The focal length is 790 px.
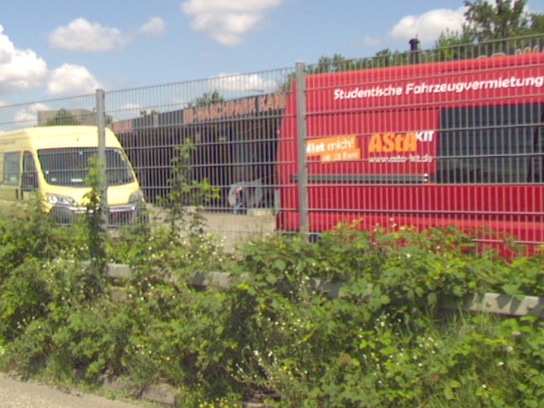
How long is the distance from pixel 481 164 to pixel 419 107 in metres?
0.69

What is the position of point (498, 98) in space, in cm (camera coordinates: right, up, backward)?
(190, 89, -722)

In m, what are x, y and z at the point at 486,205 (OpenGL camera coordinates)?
(1.80, -0.01, -7.26)

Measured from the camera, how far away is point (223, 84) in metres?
7.41

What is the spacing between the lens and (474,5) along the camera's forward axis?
61.8m

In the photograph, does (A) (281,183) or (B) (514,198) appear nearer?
(B) (514,198)

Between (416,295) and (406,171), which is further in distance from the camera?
(406,171)

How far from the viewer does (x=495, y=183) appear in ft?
23.4

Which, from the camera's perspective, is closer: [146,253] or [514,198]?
[146,253]

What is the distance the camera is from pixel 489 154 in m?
6.04

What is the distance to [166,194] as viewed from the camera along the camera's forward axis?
6.29 m

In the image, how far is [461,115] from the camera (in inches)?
241

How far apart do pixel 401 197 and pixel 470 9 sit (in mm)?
60851

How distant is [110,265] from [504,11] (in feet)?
198

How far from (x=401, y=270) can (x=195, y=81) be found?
3.52 meters

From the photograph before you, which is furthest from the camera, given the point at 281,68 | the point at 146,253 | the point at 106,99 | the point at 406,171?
the point at 106,99

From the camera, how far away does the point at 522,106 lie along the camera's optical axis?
585 cm

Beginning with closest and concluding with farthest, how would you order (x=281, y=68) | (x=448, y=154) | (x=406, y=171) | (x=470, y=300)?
(x=470, y=300), (x=448, y=154), (x=281, y=68), (x=406, y=171)

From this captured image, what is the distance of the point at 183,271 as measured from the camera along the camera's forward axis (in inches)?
252

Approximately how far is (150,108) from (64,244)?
1.71 metres

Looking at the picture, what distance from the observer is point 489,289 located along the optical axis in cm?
480

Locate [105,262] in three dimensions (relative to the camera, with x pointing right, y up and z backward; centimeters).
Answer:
(-153, -53, -715)

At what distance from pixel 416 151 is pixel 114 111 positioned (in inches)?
133
